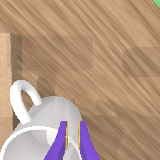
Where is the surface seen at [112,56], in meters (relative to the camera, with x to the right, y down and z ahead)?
(0.040, -0.029, 0.193)

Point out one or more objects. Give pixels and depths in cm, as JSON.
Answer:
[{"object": "mug", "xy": [41, 119], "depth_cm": 14.0}]

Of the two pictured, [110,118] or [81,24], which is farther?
[110,118]

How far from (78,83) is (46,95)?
4.5 cm

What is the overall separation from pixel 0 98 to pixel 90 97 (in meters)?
0.110

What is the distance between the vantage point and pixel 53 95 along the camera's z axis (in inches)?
8.02

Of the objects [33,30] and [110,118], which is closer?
[33,30]

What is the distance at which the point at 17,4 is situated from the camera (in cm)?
17.9

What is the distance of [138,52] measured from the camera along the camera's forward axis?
19.2 cm

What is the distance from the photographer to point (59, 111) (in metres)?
0.163

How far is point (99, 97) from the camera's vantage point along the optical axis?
8.06 inches

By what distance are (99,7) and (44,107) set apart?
12.9 centimetres

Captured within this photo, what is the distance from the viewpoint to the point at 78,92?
20.3 centimetres

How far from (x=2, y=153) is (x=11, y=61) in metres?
0.094

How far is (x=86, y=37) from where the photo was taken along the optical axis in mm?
188

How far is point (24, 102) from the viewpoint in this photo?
20.6 cm

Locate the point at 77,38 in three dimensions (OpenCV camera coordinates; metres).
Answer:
(-0.003, -0.049, 0.188)
